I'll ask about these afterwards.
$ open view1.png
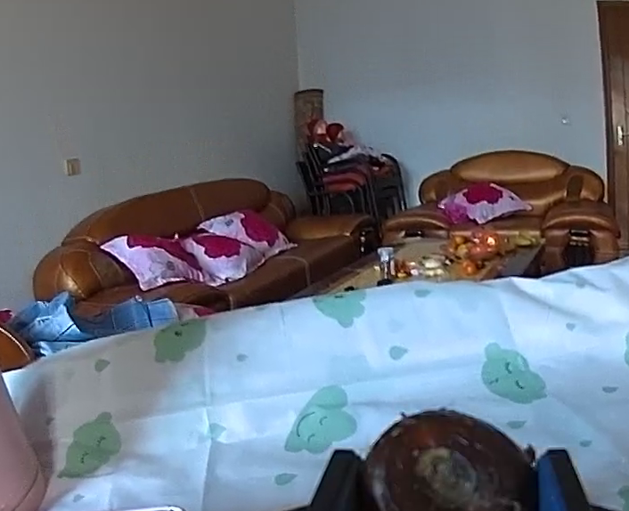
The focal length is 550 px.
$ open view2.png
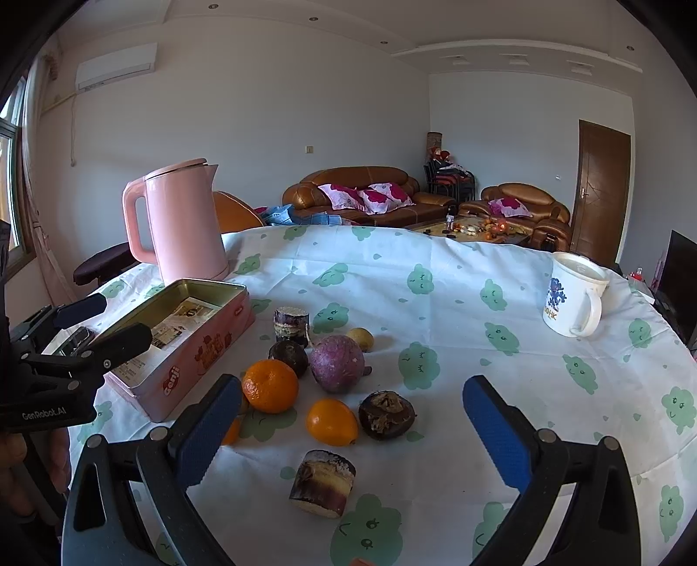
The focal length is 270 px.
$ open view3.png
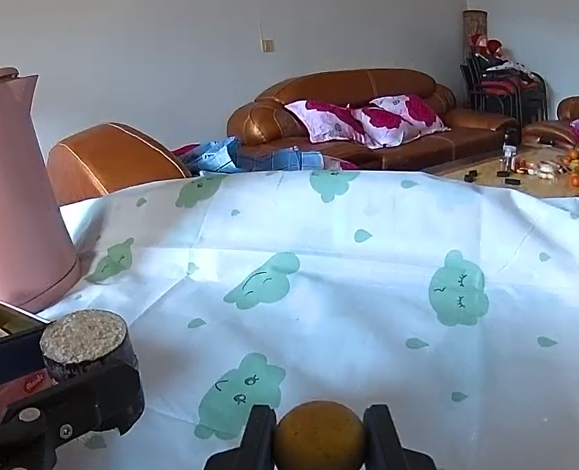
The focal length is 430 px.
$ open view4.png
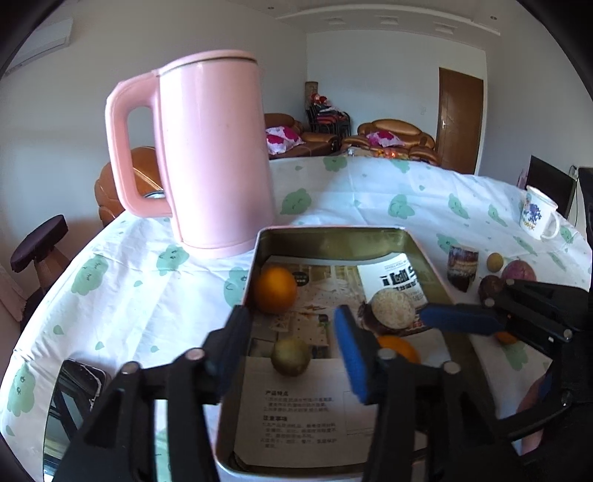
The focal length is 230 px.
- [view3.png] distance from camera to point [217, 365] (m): 0.25
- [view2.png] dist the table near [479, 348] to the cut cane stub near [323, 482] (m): 0.22
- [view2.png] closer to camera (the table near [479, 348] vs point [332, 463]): point [332, 463]
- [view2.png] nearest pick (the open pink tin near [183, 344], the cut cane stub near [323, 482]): cut cane stub
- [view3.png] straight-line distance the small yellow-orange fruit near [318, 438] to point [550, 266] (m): 0.25
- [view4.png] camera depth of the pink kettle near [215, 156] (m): 0.20
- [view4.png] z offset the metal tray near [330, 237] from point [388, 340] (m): 0.10
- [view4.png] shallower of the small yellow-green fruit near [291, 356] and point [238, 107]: small yellow-green fruit near [291, 356]
